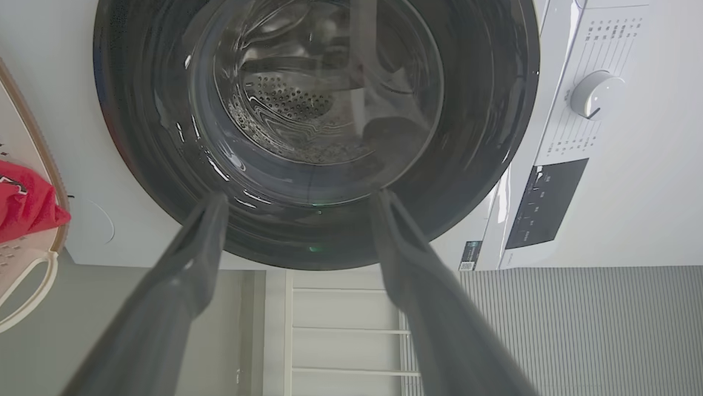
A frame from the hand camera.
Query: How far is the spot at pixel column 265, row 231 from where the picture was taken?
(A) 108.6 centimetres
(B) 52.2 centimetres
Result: (B)
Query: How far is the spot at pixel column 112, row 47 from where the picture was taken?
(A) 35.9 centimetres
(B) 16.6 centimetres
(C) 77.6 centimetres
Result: (A)
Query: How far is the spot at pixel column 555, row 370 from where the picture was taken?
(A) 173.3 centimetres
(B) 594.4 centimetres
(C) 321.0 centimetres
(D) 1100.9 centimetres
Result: (A)
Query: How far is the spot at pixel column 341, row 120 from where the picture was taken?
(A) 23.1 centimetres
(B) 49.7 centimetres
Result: (B)
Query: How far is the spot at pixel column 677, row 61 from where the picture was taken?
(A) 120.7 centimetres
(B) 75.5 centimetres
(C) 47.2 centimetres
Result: (C)
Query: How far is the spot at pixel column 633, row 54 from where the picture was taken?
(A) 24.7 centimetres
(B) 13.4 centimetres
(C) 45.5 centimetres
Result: (C)
